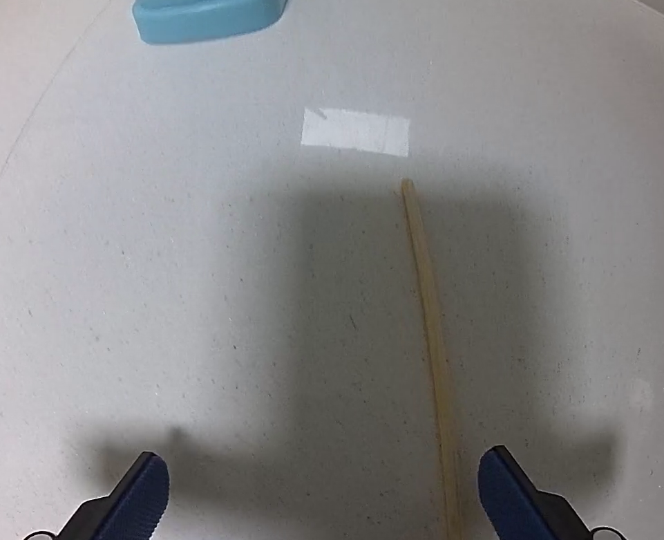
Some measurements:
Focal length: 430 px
Checking: how far is the point at (120, 489) from my camera right now? Use a full sentence.
Answer: Measured from the camera, the point at (120, 489) is 8 cm away.
Camera distance of the point at (624, 75)? Use a full sentence.
Answer: The point at (624, 75) lies at roughly 19 cm from the camera.
From where this photo was taken, how far away is the point at (582, 475)? Use a full sentence.
Answer: The distance between the lens and the point at (582, 475) is 12 cm.
Which of the two, the point at (295, 254) or the point at (423, 19), is further from the camera? Use a full sentence.
Answer: Of the point at (295, 254) and the point at (423, 19), the one with the larger depth is the point at (423, 19).
